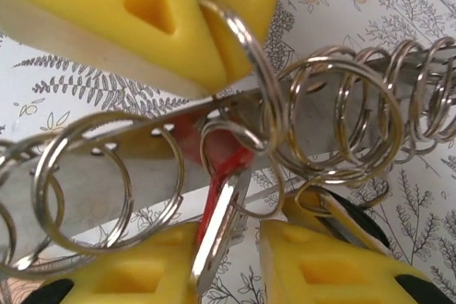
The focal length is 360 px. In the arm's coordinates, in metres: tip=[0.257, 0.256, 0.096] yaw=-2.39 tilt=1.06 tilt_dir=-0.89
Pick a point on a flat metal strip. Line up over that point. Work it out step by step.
Flat metal strip: pixel (115, 174)
Going straight down, the gripper lands at: (232, 237)
Error right in the picture ≈ -0.030 m
Error up in the picture ≈ 0.012 m
Picture right, in the arm's axes = (cos(yaw), sin(yaw)) = (cos(-2.39), sin(-2.39)) = (-0.731, -0.683)
Picture up, in the arm's axes = (-sin(yaw), cos(yaw)) = (0.683, -0.731)
Move = error right × picture right + error up × picture up = -0.030 × (-0.731, -0.683) + 0.012 × (0.683, -0.731) = (0.030, 0.012) m
Goal = tip + move = (0.257, 0.256) + (0.030, 0.012) = (0.287, 0.268) m
Distance to move = √(0.030² + 0.012²) = 0.032 m
Already lined up (within 0.02 m)? 0.032 ≥ 0.02, so no
